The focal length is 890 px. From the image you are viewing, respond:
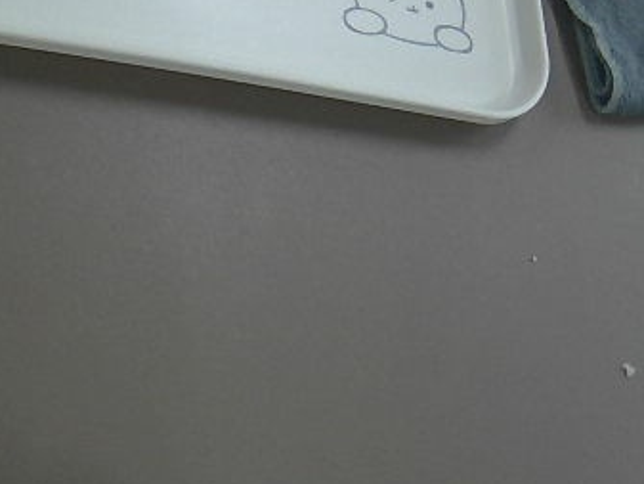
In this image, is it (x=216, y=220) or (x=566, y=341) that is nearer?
(x=216, y=220)

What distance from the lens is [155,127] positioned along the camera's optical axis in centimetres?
31.1

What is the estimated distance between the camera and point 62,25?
12.10 inches

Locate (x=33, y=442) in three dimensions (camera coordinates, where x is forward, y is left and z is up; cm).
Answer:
(25.6, 8.6, -6.0)

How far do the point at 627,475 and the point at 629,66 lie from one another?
0.583 feet

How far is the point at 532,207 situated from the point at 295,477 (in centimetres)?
15.5

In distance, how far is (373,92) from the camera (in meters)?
0.345

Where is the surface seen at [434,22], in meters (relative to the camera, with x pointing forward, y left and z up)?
(0.382, -0.046, 0.090)

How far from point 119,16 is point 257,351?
12.8 centimetres

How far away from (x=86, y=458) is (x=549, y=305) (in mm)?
192

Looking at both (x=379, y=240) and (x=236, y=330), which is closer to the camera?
(x=236, y=330)

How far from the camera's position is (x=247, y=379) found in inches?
11.51

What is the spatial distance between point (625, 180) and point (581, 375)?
0.096 metres

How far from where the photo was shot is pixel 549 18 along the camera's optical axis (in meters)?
0.414

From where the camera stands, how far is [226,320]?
11.69 inches

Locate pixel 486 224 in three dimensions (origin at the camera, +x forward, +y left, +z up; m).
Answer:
(0.358, -0.064, 0.006)

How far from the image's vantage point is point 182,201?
30.6cm

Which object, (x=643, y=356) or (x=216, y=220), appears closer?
(x=216, y=220)

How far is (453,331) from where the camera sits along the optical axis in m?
0.335

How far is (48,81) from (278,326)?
11.3cm

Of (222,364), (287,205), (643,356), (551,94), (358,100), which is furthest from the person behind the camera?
(551,94)

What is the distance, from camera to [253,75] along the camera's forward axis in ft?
1.073

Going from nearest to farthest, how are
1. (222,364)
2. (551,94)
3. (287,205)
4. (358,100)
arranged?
(222,364)
(287,205)
(358,100)
(551,94)
